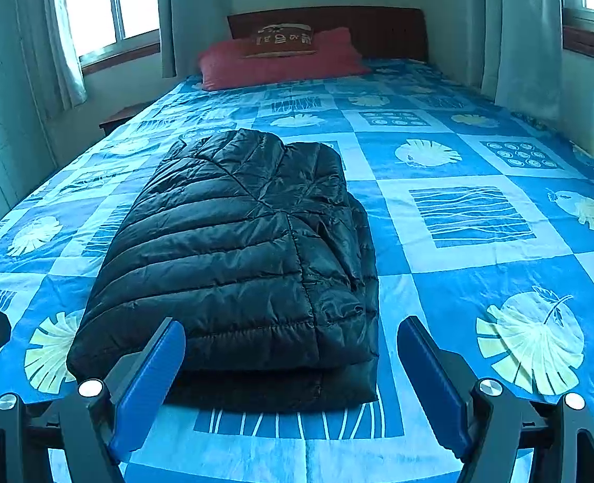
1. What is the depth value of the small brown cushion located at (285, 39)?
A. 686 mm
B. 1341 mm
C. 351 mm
B
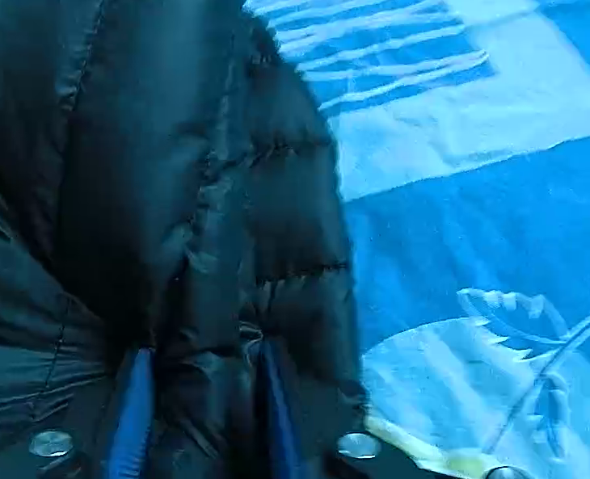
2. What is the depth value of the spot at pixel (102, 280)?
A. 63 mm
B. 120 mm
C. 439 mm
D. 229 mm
B
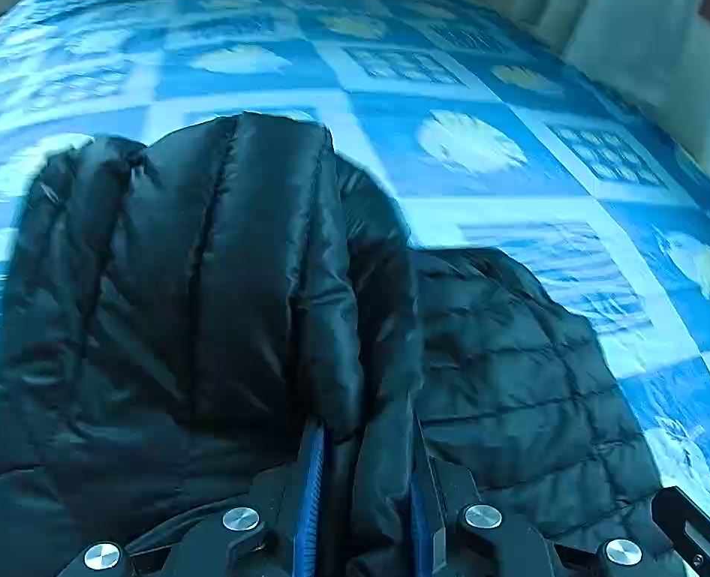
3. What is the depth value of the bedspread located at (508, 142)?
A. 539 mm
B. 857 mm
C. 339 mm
A
